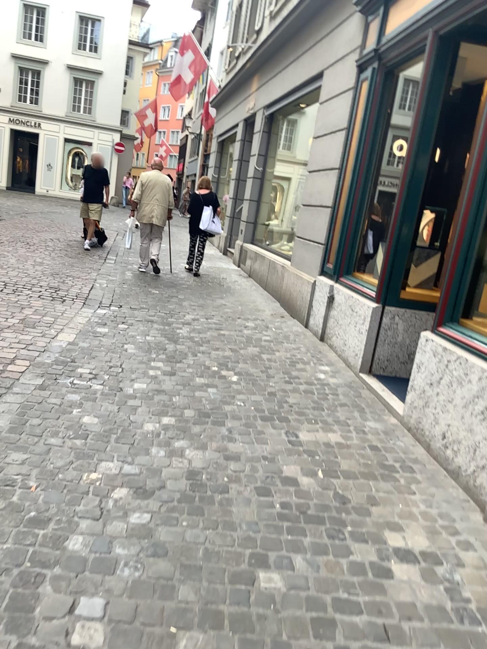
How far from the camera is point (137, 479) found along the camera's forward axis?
252 centimetres

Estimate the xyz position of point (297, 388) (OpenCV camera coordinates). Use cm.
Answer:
(41, 54, 409)

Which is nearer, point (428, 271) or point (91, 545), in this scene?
point (91, 545)

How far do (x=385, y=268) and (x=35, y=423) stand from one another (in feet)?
9.85

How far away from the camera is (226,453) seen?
2.91 meters

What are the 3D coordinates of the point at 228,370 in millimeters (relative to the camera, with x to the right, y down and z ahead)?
(-114, 419, 4277)

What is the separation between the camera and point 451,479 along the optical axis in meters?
2.95

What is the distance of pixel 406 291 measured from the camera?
14.3ft

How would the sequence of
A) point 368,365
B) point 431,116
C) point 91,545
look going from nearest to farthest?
1. point 91,545
2. point 431,116
3. point 368,365

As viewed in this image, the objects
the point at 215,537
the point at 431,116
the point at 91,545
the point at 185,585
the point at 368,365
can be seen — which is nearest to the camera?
the point at 185,585

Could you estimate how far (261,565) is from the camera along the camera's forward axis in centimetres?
206

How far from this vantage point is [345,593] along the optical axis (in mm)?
1974

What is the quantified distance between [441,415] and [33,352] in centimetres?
285

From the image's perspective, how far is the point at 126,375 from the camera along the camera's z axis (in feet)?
12.7

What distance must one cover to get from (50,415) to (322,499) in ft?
5.12

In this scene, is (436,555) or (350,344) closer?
(436,555)

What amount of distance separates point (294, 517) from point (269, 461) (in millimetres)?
499

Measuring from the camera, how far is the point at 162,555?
6.69 ft

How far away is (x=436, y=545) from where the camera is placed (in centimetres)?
236

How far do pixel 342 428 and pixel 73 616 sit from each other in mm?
2125

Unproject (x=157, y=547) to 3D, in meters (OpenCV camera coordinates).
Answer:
(-0.33, 0.89, 2.07)

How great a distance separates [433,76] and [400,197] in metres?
0.91

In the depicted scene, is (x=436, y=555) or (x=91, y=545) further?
(x=436, y=555)
